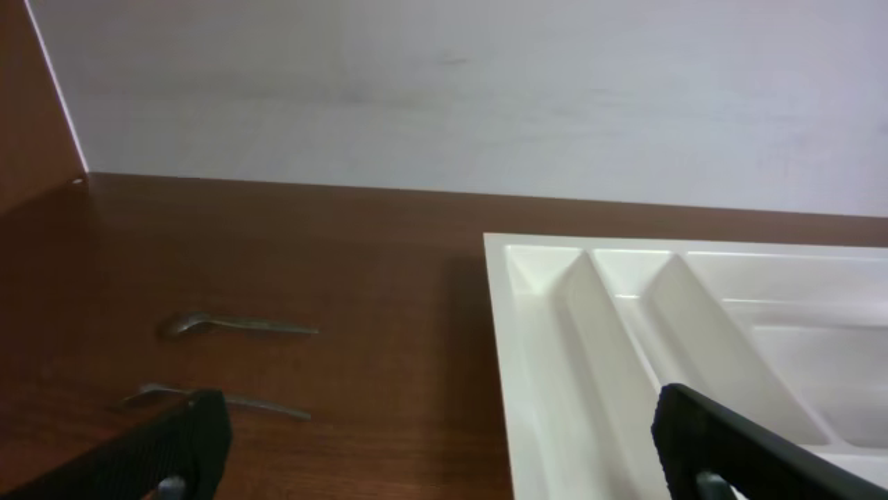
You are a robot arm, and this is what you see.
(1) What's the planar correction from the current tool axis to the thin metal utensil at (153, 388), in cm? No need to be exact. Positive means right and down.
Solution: (-20, 15)
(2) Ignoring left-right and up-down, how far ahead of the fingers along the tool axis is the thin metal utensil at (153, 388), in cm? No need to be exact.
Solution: 17
